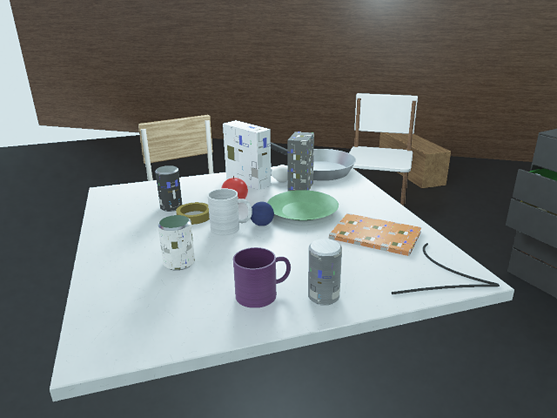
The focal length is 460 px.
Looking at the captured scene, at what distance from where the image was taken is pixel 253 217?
4.029ft

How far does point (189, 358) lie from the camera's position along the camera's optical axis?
0.802 metres

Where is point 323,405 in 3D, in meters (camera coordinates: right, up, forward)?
(0.179, -0.786, 1.841)

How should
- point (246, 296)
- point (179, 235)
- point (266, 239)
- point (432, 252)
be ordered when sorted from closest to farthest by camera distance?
point (246, 296)
point (179, 235)
point (432, 252)
point (266, 239)

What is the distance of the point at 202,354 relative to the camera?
0.809m

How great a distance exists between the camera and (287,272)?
3.187 feet

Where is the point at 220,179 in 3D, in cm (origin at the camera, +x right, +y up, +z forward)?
(-19.9, 10.0, 158.3)

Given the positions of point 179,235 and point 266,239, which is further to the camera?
point 266,239

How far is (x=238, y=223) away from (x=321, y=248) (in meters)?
0.383

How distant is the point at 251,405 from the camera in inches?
72.69

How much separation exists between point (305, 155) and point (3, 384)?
5.415ft

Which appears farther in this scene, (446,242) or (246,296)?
(446,242)

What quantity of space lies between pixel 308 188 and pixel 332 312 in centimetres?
61.6

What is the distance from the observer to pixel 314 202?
1385 mm

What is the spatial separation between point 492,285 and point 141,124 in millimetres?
2107

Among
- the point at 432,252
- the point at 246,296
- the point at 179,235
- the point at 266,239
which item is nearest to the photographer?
the point at 246,296

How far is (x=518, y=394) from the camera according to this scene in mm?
1875

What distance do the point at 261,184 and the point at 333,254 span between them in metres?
0.652

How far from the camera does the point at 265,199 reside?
1.422m

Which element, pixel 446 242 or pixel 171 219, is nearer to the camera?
pixel 171 219

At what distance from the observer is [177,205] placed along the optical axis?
53.24 inches

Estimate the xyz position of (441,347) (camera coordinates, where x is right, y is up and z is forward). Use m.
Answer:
(0.758, -0.641, 2.136)

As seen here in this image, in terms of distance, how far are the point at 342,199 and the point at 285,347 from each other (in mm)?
655
